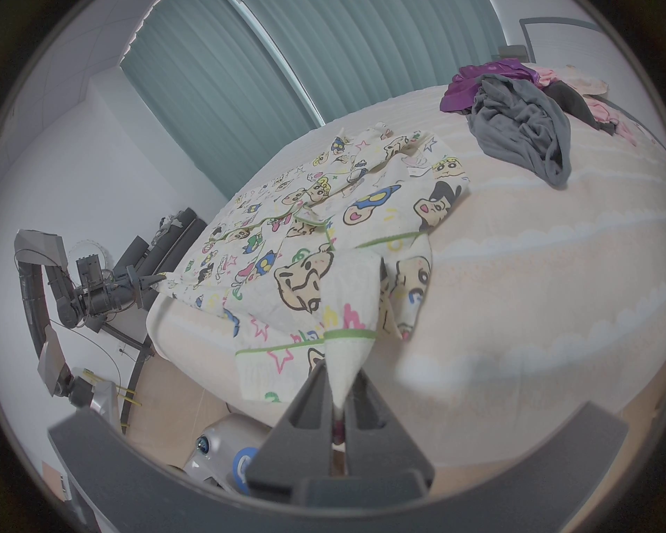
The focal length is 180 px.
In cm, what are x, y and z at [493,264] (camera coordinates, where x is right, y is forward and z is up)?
(10.2, 9.1, 0.1)

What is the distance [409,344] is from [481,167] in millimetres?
203

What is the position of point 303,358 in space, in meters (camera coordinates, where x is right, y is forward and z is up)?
(-0.020, 0.114, -0.062)

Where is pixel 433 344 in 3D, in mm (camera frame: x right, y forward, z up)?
(54, 85, -42)

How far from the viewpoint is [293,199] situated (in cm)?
30.2

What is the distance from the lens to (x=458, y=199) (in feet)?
0.45

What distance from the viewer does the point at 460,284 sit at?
9.6 centimetres

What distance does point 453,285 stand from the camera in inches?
3.86

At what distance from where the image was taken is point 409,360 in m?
0.09

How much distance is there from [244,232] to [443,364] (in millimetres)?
362

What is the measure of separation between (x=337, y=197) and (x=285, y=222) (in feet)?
0.27

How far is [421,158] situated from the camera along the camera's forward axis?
0.20 m

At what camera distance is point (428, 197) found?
12.7 centimetres

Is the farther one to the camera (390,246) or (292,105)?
(292,105)

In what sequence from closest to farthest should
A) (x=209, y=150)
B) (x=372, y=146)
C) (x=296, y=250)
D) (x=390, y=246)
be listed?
1. (x=390, y=246)
2. (x=296, y=250)
3. (x=372, y=146)
4. (x=209, y=150)

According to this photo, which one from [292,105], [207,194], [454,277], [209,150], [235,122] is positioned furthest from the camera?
[207,194]

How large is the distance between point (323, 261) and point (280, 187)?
36.1 centimetres

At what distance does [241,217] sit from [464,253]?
18.30 inches

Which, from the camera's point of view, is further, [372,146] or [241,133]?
[241,133]

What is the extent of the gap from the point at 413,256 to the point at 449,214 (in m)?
0.06

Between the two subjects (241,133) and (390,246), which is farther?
(241,133)

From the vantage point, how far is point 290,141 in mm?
1507

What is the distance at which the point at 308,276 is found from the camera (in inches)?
5.10
